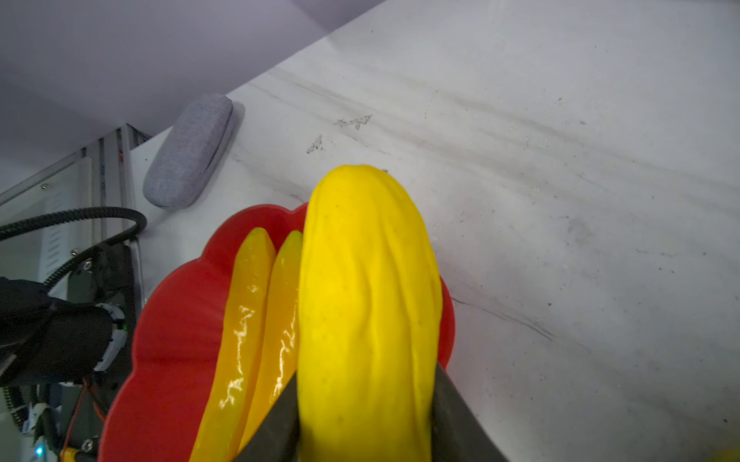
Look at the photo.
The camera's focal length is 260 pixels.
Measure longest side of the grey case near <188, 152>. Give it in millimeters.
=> Around 158 millimeters
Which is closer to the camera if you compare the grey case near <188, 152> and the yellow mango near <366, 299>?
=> The yellow mango
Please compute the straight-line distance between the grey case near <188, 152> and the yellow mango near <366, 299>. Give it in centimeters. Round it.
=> Around 33 centimeters
